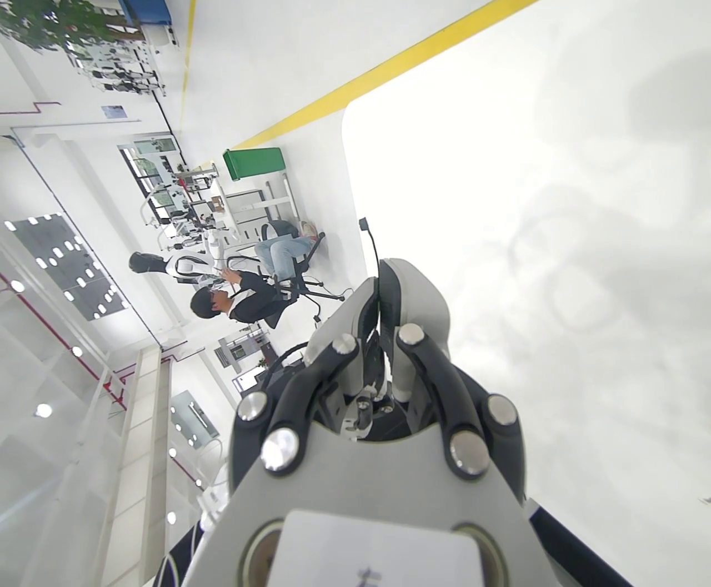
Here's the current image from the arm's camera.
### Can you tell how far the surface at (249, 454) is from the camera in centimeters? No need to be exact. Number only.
6

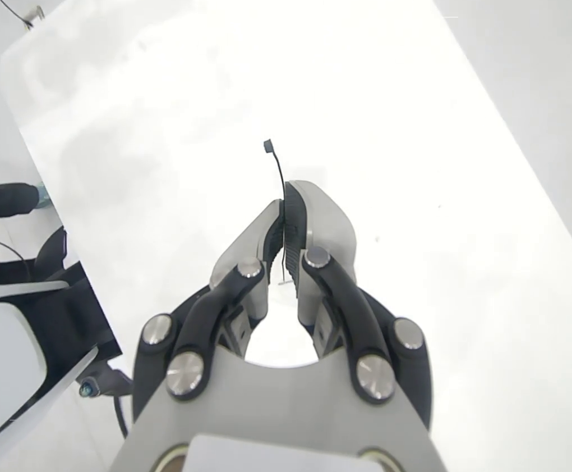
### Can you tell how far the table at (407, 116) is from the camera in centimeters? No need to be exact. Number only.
28

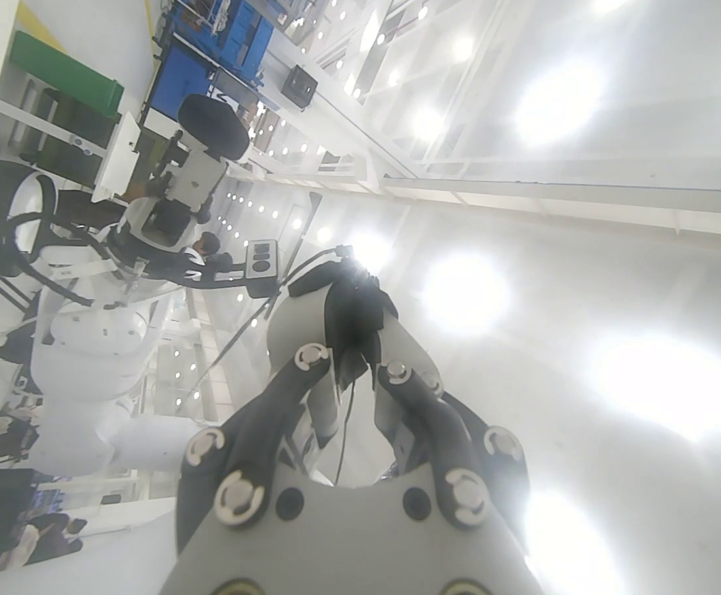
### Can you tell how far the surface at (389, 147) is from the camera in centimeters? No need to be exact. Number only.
512

